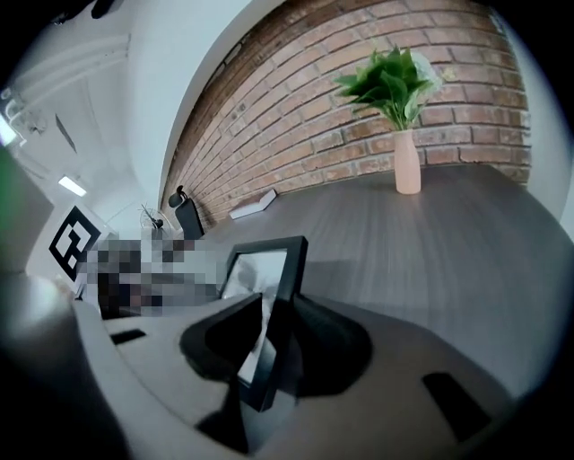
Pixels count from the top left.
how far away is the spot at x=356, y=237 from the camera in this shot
The camera is separated from the spot at x=356, y=237 by 21.2 cm.
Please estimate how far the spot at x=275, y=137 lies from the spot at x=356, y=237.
The spot at x=275, y=137 and the spot at x=356, y=237 are 50.5 cm apart.
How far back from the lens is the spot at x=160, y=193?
From where the picture was taken, the spot at x=160, y=193 is about 174.2 cm away.
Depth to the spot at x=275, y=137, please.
In camera coordinates, the spot at x=275, y=137 has a depth of 49.8 cm.
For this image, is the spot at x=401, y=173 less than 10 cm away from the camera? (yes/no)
no
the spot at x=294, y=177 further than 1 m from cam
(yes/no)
no
